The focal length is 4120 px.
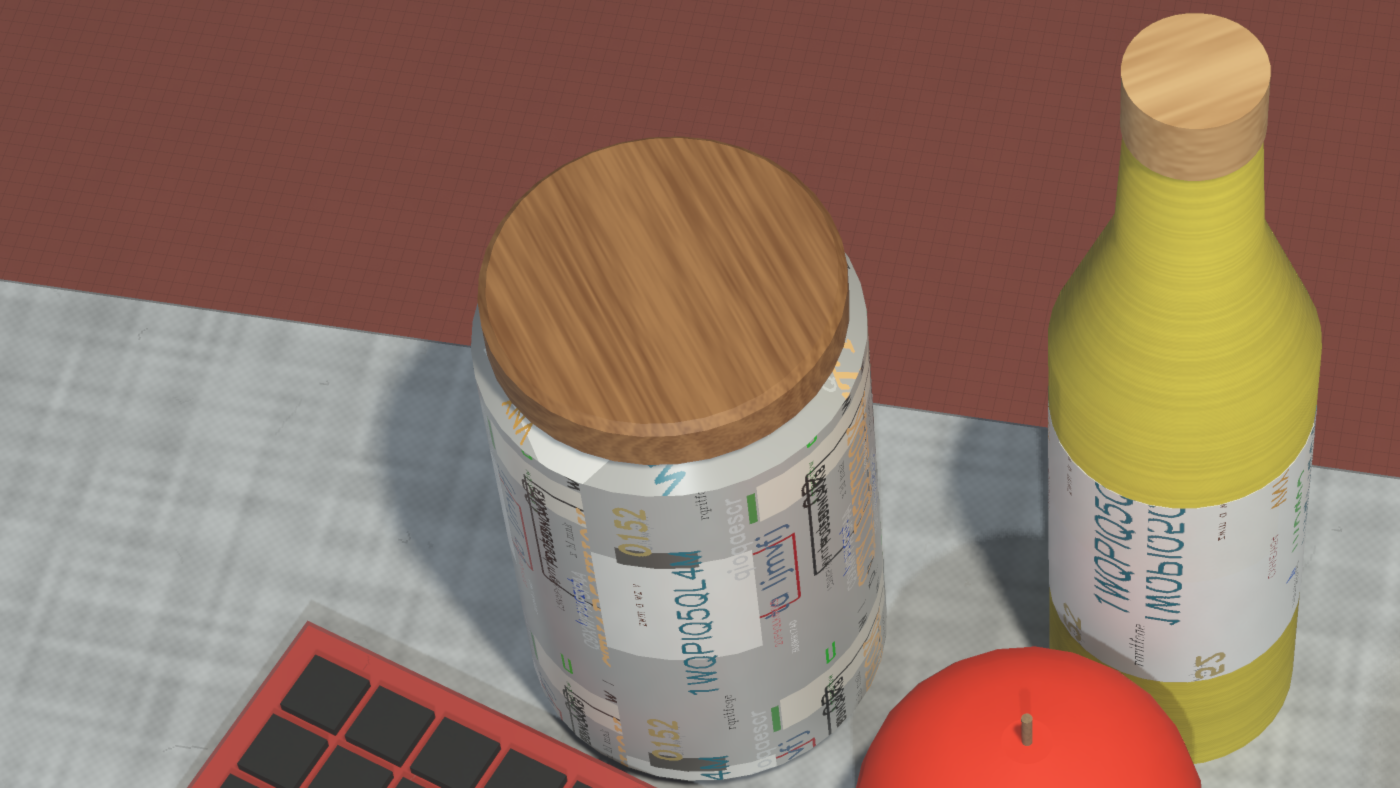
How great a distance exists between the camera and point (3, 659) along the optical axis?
1.05m

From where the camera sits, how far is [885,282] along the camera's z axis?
212.8 cm

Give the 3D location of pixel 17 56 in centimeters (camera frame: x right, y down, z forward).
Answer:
(-37.4, -18.5, 225.7)

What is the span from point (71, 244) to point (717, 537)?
131.3cm

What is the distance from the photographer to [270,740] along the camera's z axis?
100.7 centimetres

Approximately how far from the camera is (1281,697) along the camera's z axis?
1.01 meters

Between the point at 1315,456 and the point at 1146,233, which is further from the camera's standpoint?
the point at 1315,456

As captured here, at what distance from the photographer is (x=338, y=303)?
2.15 metres

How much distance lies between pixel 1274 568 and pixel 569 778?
0.18m

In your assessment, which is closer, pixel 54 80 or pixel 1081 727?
pixel 1081 727

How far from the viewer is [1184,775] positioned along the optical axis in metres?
0.94

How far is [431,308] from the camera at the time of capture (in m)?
2.14

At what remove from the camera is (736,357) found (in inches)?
35.26

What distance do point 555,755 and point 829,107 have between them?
1.22 meters

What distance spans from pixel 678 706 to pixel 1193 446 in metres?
0.15

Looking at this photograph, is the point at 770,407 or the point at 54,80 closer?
the point at 770,407

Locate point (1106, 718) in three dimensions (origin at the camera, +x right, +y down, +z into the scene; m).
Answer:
(0.092, 0.073, 0.931)
